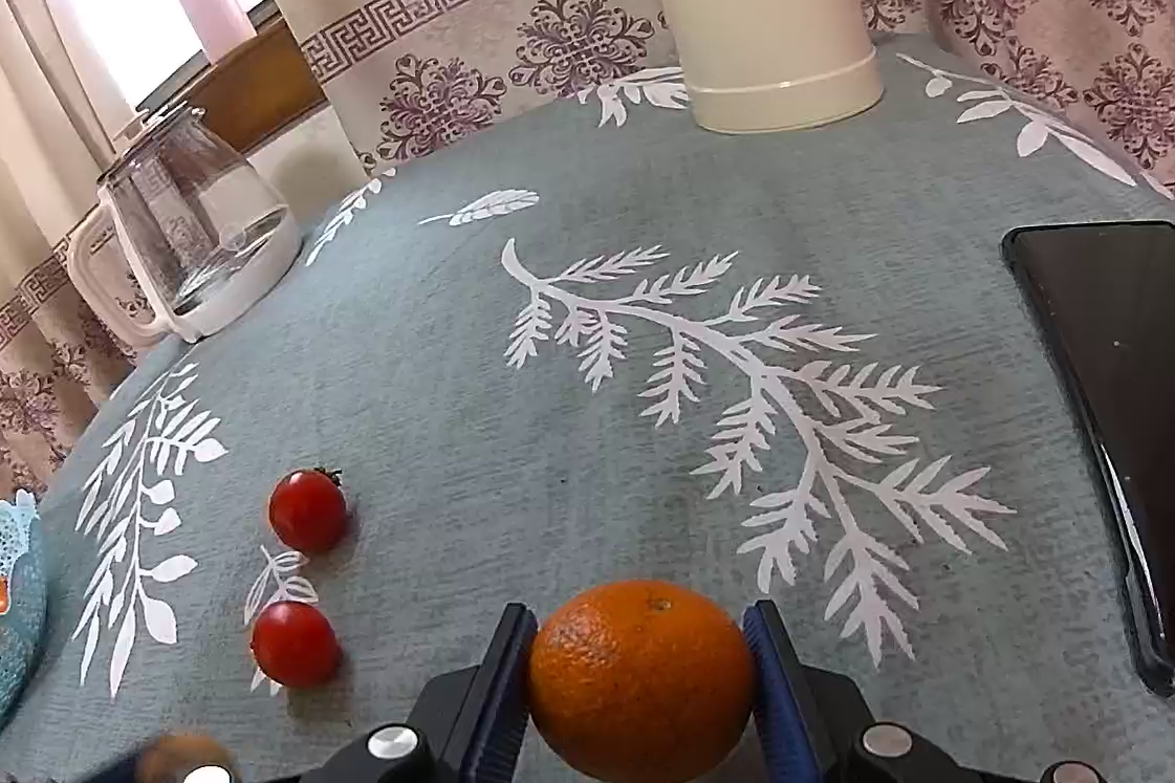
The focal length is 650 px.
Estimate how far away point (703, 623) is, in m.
0.10
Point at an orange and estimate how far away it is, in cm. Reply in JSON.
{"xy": [643, 678], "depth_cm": 9.6}
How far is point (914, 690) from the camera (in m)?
0.12
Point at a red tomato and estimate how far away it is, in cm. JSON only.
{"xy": [292, 645], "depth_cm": 16.2}
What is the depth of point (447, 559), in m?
0.19
